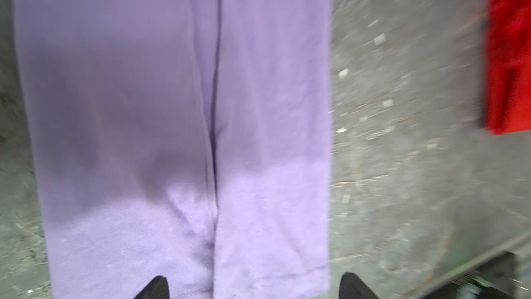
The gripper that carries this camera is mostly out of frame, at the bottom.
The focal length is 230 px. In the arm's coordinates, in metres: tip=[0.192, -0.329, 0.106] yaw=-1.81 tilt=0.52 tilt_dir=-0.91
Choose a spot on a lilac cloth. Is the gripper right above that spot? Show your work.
Lilac cloth: at (175, 55)
Where the gripper would land: (211, 218)
Gap right in the image: about -0.025 m
Gap up in the image: about 0.113 m
Image right, in the arm's axes = (cos(yaw), sin(yaw)) = (cos(-1.81), sin(-1.81)) = (-0.237, -0.972)
Image up, in the arm's axes = (-sin(yaw), cos(yaw)) = (0.972, -0.237)
Move = gap right * image right + gap up * image up = -0.025 * (-0.237, -0.972) + 0.113 * (0.972, -0.237) = (0.116, -0.002) m
Target = tip + move = (0.192, -0.329) + (0.116, -0.002) = (0.308, -0.331) m
Distance to move = sqrt(0.116^2 + (-0.002)^2) = 0.116 m
Lined up (within 0.02 m)? 0.116 >= 0.02, so no
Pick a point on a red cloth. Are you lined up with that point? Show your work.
Red cloth: at (521, 6)
Where the gripper would land: (211, 218)
Gap right in the image: about 0.320 m
Gap up in the image: about 0.188 m
Image right, in the arm's axes = (cos(yaw), sin(yaw)) = (cos(-1.81), sin(-1.81)) = (-0.237, -0.972)
Image up, in the arm's axes = (-sin(yaw), cos(yaw)) = (0.972, -0.237)
Move = gap right * image right + gap up * image up = 0.320 * (-0.237, -0.972) + 0.188 * (0.972, -0.237) = (0.107, -0.356) m
Target = tip + move = (0.192, -0.329) + (0.107, -0.356) = (0.299, -0.685) m
Distance to move = sqrt(0.107^2 + (-0.356)^2) = 0.372 m
Lined up (within 0.02 m)? 0.372 >= 0.02, so no
